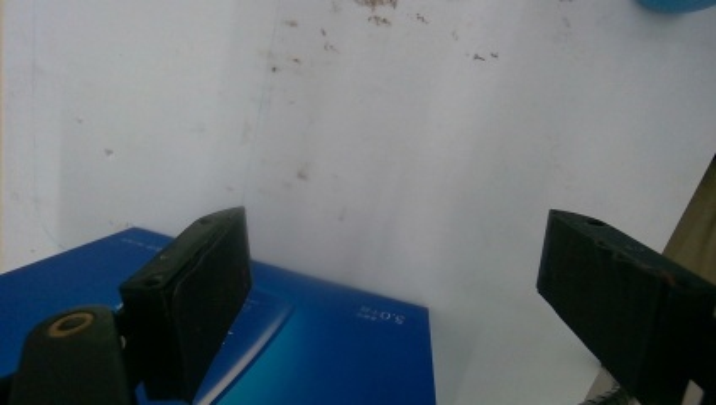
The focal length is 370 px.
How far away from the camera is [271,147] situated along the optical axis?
267mm

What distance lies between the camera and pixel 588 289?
8.0 cm

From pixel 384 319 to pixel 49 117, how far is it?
299 millimetres

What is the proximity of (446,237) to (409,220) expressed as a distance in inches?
1.16

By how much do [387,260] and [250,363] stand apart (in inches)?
4.91

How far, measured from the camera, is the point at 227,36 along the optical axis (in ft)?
0.827

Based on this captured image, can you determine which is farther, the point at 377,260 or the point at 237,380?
the point at 377,260

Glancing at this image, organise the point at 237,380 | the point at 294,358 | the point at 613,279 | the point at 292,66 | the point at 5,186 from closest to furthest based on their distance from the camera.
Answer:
1. the point at 613,279
2. the point at 237,380
3. the point at 294,358
4. the point at 292,66
5. the point at 5,186

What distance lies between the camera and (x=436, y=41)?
237mm

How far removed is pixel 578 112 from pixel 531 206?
0.223 ft

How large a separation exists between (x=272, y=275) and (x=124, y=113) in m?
0.166

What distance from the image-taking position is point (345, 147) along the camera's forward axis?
26.0cm

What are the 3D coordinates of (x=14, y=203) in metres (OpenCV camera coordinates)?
(-0.291, 0.000, 0.307)

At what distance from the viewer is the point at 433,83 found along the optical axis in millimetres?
243

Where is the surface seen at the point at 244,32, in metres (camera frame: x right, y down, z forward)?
(-0.078, -0.117, 0.250)

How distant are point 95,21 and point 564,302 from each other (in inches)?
13.14

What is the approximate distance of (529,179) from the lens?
0.249 meters

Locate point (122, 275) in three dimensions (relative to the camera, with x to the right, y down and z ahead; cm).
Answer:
(-14.6, 4.5, 22.5)

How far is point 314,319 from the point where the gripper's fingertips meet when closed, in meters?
0.140

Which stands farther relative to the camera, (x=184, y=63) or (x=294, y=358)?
(x=184, y=63)

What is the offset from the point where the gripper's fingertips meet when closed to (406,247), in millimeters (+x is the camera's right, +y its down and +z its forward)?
(26, 25, 158)

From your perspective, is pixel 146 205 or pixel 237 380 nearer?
pixel 237 380

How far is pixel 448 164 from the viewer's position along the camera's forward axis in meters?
0.254

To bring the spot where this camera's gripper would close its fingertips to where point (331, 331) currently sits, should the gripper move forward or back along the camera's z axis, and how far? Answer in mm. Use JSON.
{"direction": "forward", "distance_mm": 109}

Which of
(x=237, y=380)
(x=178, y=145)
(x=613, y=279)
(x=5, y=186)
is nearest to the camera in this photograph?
(x=613, y=279)

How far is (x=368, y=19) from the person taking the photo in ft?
0.782

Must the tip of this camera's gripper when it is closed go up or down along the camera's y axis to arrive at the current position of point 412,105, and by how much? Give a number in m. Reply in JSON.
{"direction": "up", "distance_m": 0.074}
